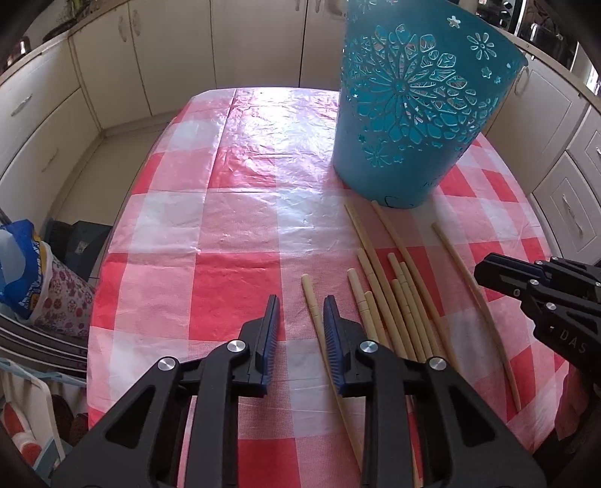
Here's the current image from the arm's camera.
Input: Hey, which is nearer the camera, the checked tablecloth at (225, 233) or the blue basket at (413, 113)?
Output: The blue basket
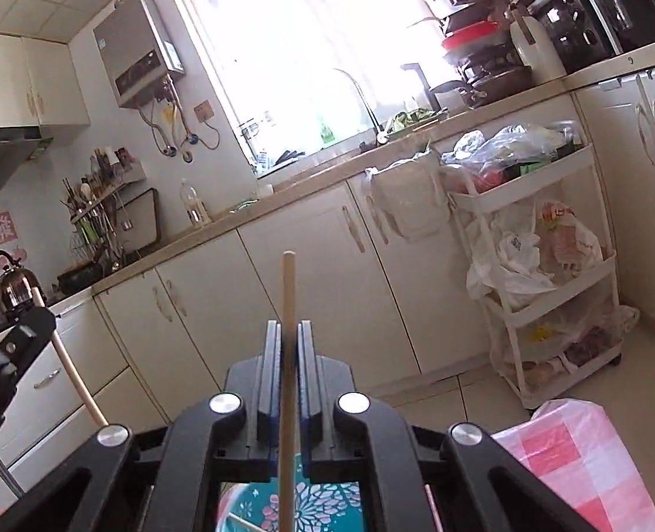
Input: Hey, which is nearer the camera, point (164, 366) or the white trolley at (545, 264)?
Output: The white trolley at (545, 264)
